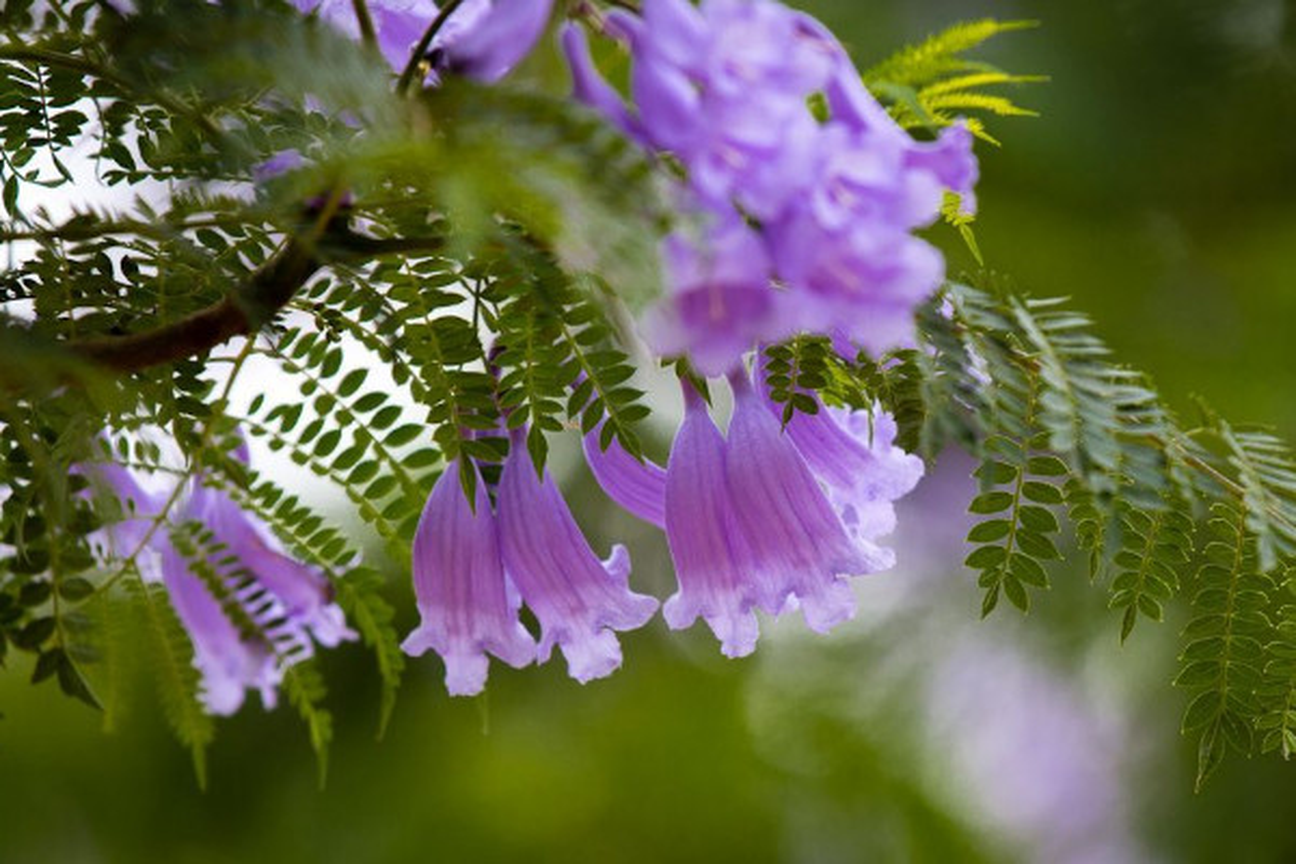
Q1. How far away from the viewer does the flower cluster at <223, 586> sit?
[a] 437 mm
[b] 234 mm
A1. [a]

